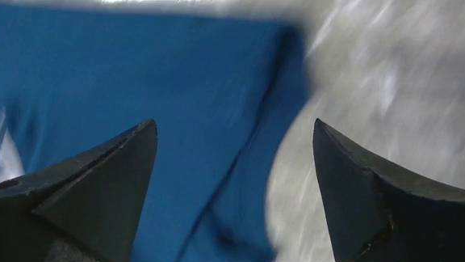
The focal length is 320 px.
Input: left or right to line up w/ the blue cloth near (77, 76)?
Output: left
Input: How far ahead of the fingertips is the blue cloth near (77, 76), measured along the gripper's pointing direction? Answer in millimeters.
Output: 80 mm
